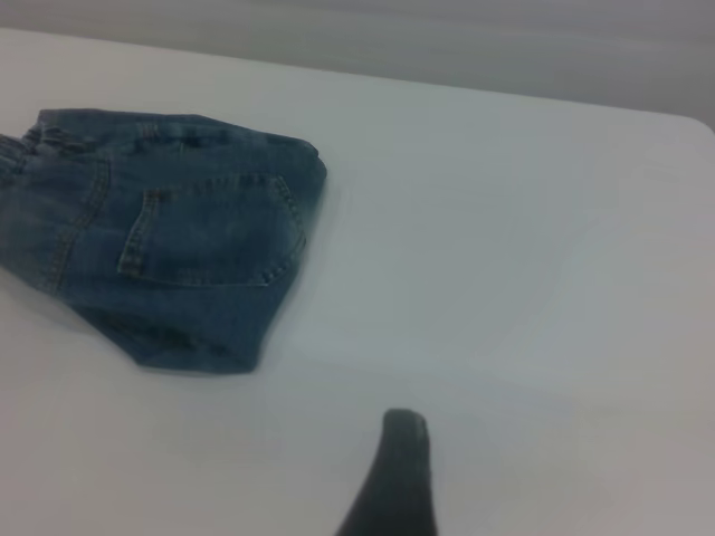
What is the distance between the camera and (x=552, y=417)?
49.6 centimetres

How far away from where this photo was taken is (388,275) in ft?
1.894

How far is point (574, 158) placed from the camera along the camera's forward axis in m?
0.682

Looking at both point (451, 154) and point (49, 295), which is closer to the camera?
point (49, 295)

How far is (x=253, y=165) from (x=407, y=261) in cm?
15.8

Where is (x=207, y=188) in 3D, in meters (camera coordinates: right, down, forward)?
(-0.119, -0.073, 0.566)

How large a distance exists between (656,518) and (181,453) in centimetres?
32.0

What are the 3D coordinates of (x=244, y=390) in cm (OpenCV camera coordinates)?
(-7.9, 8.5, 50.1)

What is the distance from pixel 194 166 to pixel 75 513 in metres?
0.291

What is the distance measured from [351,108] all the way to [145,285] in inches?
12.81

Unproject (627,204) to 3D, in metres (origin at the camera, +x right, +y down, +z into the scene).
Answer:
(0.258, -0.066, 0.641)

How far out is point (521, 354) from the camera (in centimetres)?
52.9

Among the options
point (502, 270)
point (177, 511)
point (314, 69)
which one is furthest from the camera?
point (314, 69)

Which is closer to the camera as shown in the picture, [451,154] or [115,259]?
[115,259]

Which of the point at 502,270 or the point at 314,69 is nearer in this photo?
the point at 502,270

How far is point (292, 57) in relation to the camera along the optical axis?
2.770 ft

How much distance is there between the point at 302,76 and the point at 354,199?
205mm

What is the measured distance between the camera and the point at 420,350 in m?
0.529

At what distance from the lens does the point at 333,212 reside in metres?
0.623

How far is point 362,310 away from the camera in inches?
21.74

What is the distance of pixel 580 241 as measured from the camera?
609mm

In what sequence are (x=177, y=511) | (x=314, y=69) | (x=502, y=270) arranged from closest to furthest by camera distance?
(x=177, y=511) → (x=502, y=270) → (x=314, y=69)

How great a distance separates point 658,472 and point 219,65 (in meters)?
0.597
